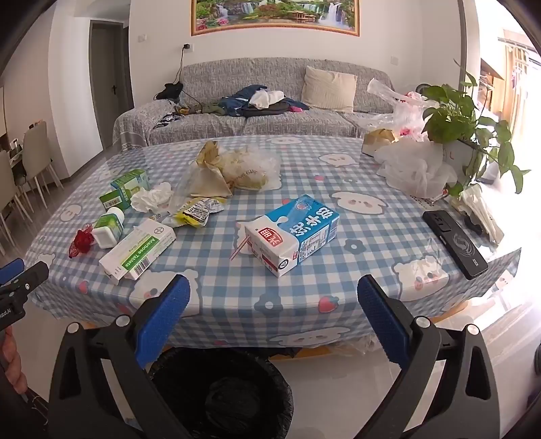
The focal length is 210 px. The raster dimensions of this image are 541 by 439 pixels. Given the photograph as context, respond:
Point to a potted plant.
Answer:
(463, 115)

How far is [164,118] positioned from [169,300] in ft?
5.11

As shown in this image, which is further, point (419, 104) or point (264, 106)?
point (264, 106)

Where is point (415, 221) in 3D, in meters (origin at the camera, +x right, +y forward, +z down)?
(0.257, 0.322, 0.004)

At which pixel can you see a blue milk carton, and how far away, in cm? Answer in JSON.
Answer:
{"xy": [292, 233], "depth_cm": 24.0}

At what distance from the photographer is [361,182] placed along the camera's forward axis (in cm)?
42.6

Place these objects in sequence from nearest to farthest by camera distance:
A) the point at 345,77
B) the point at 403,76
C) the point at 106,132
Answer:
1. the point at 345,77
2. the point at 403,76
3. the point at 106,132

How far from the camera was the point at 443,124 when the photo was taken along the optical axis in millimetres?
346

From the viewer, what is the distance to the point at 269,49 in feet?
4.55

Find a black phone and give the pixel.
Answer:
(455, 243)

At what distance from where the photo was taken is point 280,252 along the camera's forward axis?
21.9cm

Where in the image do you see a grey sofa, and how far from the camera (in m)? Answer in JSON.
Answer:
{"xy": [257, 125], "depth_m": 1.093}

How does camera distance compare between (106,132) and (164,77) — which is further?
(106,132)

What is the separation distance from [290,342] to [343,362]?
1.279 feet

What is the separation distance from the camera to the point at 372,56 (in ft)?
4.66

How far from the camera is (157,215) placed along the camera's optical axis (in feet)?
1.07

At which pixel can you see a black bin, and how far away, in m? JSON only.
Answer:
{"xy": [223, 395], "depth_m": 0.394}

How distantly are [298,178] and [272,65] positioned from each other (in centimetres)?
155.2

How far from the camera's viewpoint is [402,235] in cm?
29.5

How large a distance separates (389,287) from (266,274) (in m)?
0.16

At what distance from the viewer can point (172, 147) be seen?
24.19 inches

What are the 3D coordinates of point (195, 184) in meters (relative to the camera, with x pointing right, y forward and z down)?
(-0.140, 0.343, -0.062)
